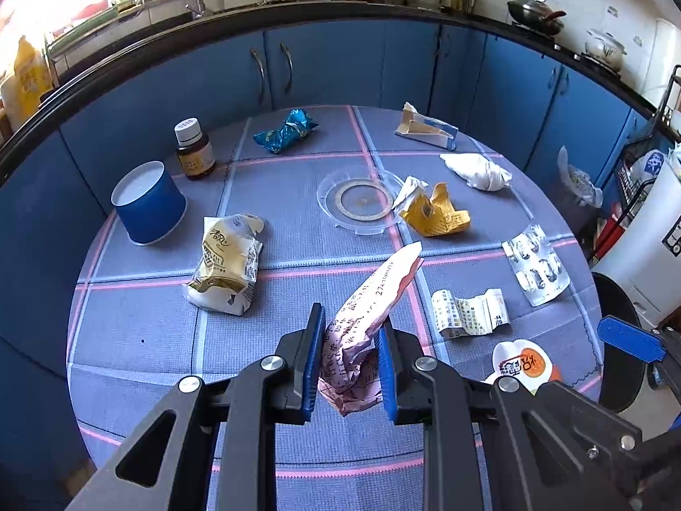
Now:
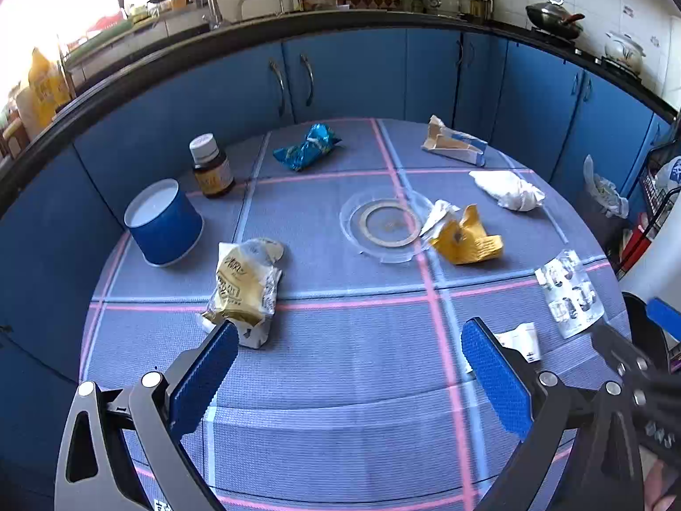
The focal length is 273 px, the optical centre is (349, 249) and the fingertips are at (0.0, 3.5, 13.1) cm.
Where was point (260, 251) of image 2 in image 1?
[243, 225]
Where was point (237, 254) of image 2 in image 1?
[221, 227]
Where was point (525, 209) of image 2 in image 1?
[493, 189]
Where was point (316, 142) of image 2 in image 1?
[294, 126]
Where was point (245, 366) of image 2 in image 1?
[229, 331]
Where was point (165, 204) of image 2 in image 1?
[150, 184]
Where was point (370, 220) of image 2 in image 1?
[345, 197]
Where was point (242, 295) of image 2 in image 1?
[227, 264]
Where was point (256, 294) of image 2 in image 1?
[239, 264]
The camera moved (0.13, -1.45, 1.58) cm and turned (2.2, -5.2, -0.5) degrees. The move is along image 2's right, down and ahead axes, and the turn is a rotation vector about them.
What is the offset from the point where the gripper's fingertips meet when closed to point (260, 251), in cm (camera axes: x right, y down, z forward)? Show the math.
Match in image 1: (243, 225)
Lens distortion: too large to triangulate
Depth by eye: about 21.1 cm
Right of the camera: about -7.1 cm
Down from the camera: about 0.2 cm
Offset = (right, down, depth) - fingertips = (-7.1, 0.2, 21.1) - (0.0, 3.5, 13.1) = (-7.1, -3.3, 8.0) cm
Between the fingers? no
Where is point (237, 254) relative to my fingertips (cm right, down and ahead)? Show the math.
Match in image 1: (221, 227)
Lens distortion: too large to triangulate
Depth by eye: about 19.6 cm
Right of the camera: about -8.5 cm
Down from the camera: about 0.4 cm
Offset = (right, down, depth) - fingertips = (-8.5, 0.4, 19.6) - (0.0, 3.5, 13.1) = (-8.5, -3.1, 6.5) cm
Between the fingers? no
